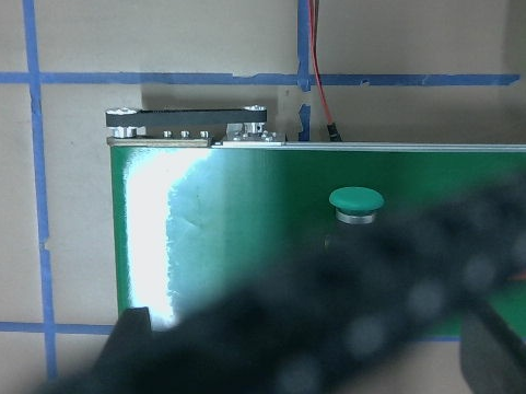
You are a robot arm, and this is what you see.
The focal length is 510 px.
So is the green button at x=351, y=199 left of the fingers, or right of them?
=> Right.
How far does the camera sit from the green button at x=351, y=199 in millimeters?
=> 371 mm.
